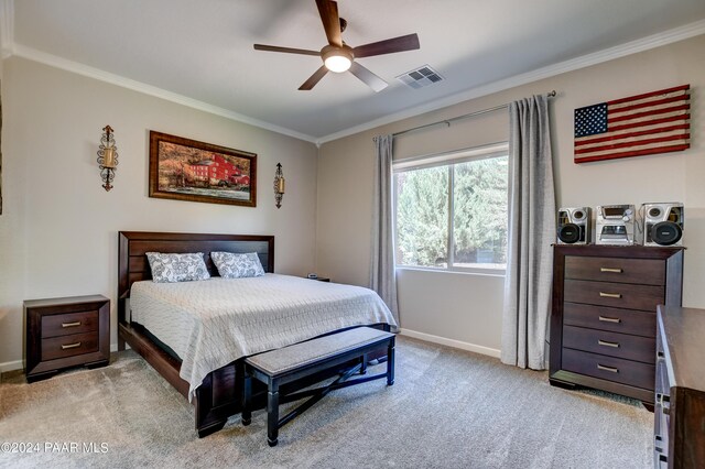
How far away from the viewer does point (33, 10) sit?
8.19ft

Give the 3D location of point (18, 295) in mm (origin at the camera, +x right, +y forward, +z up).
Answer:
(-3032, 3045, -554)

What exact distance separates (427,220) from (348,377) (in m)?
2.30

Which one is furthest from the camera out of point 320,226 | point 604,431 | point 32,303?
point 320,226

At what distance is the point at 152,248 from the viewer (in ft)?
12.3

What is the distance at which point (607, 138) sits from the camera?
9.52 ft

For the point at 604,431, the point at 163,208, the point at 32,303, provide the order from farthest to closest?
the point at 163,208
the point at 32,303
the point at 604,431

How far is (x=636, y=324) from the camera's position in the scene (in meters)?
2.46

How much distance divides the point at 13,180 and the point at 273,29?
8.82 feet

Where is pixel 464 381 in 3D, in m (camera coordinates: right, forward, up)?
(0.97, 2.92, -1.28)

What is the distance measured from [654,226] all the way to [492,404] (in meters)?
1.75

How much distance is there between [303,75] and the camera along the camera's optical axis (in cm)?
342

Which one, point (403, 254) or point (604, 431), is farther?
point (403, 254)

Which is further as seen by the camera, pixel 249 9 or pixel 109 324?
pixel 109 324

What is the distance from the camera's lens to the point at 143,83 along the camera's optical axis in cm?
367

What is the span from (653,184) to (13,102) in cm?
556

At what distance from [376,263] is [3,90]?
4.07 m

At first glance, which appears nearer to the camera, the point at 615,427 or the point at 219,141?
the point at 615,427

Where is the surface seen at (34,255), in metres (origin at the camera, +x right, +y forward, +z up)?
(-2.94, 3.11, -0.20)

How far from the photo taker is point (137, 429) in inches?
83.0

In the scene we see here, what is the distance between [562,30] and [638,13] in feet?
1.54

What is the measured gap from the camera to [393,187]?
452 cm

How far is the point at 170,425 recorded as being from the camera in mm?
2160
